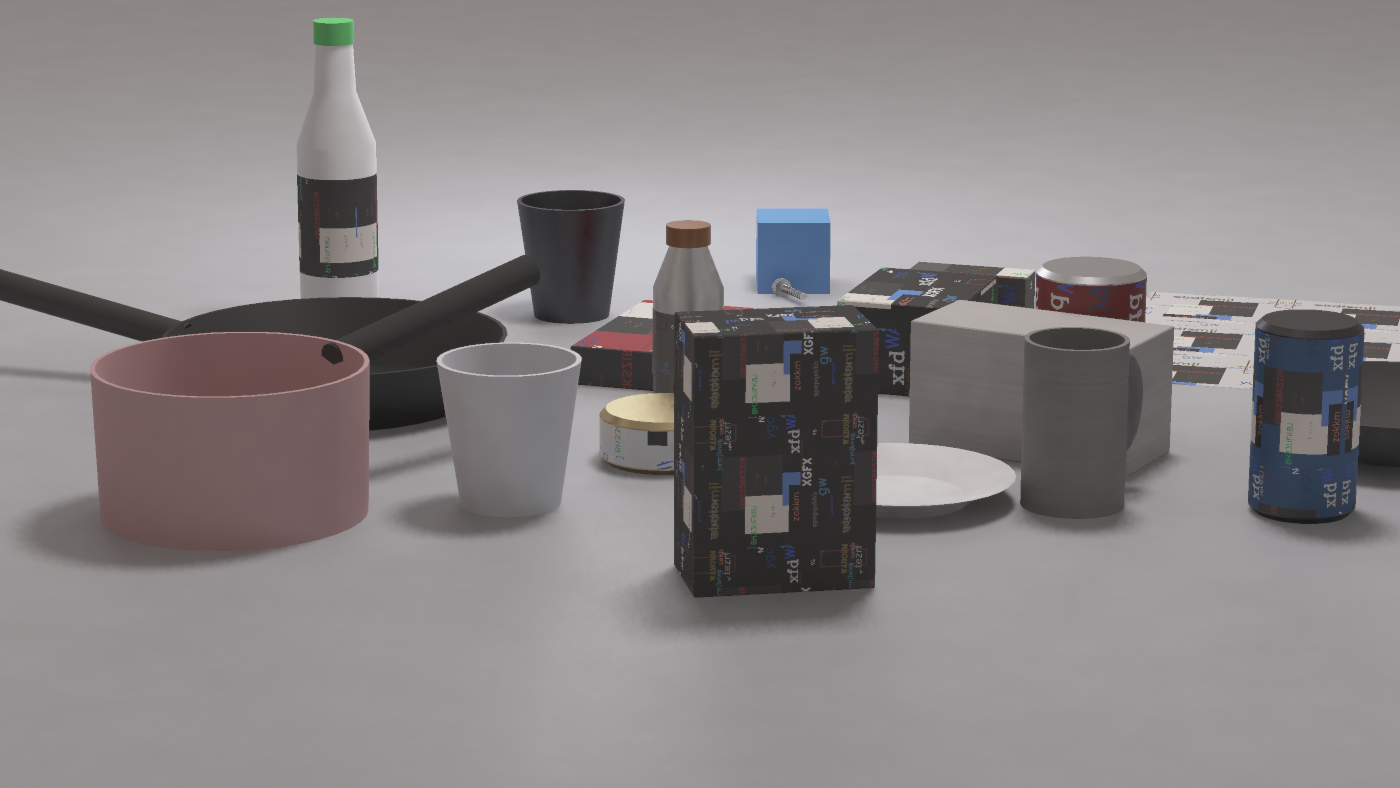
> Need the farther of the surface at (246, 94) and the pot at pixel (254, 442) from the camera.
the surface at (246, 94)
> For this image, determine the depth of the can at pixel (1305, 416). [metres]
around 2.11 m
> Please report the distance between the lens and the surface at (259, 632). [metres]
around 1.91 m
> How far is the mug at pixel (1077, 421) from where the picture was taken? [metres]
around 2.12 m
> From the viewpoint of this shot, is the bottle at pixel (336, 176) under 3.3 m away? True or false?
true
